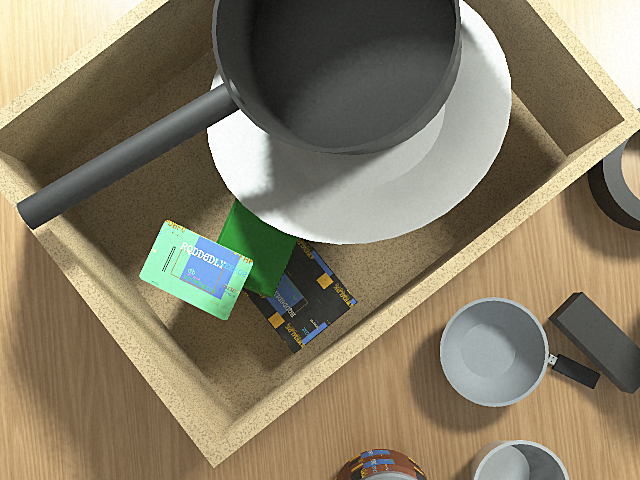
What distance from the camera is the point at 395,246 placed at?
85.6 centimetres

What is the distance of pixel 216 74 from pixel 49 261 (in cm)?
23.8

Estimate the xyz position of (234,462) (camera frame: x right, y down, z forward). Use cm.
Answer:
(-7.6, 19.7, 84.5)

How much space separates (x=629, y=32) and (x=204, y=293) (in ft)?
1.49

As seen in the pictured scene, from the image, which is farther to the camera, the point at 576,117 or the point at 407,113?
the point at 576,117

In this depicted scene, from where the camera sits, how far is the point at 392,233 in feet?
2.28

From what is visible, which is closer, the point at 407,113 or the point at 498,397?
the point at 407,113

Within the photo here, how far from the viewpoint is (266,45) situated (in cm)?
74.3

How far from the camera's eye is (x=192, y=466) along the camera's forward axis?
2.772 feet

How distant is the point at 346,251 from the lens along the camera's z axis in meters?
0.85

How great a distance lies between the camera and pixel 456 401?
84.9cm

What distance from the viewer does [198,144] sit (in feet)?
2.83

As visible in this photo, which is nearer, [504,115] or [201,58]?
[504,115]

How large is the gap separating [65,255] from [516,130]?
0.42m

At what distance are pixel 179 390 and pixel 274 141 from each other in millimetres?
207

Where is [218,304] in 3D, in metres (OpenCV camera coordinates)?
(-0.083, 0.053, 0.777)

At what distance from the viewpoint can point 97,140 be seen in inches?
33.98

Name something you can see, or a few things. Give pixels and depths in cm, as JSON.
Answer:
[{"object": "bowl", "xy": [494, 351], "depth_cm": 84.8}, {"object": "box", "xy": [304, 298], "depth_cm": 82.5}]
